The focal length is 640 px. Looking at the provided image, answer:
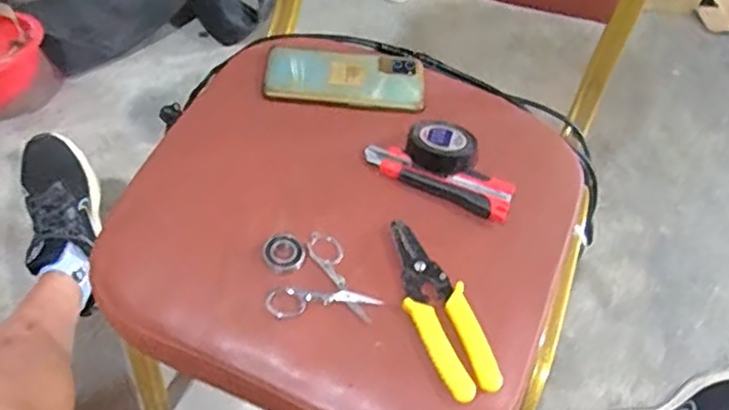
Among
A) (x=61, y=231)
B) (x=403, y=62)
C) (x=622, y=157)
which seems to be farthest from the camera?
(x=622, y=157)

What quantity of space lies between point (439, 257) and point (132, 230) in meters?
0.259

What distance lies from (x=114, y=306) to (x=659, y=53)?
122.3cm

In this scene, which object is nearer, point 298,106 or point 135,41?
point 298,106

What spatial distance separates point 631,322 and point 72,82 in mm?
1082

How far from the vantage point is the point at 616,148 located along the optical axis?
46.29 inches

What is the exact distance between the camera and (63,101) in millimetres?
1157

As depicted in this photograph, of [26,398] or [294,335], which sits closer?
[294,335]

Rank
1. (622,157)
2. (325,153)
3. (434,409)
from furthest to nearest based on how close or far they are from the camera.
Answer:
(622,157) > (325,153) > (434,409)

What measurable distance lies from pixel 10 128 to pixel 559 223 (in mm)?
983

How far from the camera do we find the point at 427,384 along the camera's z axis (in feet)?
1.584

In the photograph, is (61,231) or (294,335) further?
(61,231)

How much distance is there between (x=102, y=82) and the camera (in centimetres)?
123.1

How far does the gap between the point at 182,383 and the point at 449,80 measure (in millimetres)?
586

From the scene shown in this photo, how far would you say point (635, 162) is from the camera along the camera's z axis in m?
1.170

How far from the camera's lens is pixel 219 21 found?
135.4cm

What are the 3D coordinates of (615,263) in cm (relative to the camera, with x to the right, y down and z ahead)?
(42.0, 9.8, 107.1)

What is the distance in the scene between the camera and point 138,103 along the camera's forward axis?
1243 millimetres

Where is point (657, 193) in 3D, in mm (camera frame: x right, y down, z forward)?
(522, -21, 1141)

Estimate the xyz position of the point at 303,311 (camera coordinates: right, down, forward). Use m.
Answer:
(-0.049, 0.085, 0.509)

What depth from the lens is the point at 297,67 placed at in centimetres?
65.6

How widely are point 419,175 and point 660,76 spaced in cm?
92.8

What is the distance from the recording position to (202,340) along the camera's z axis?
50.1 cm
